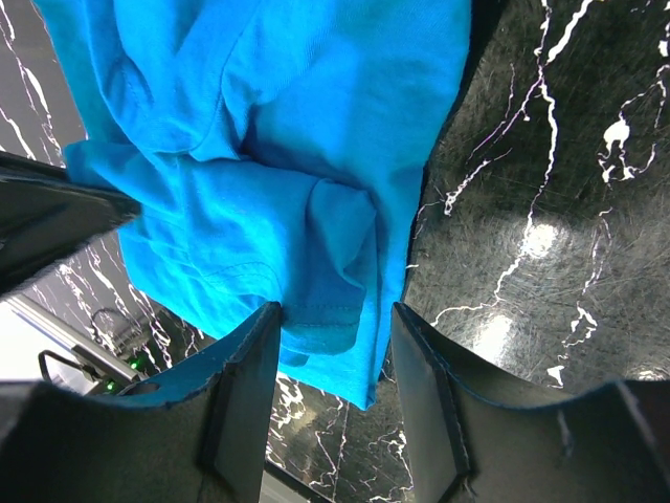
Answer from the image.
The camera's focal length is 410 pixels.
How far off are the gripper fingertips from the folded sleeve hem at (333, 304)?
roughly 8 millimeters

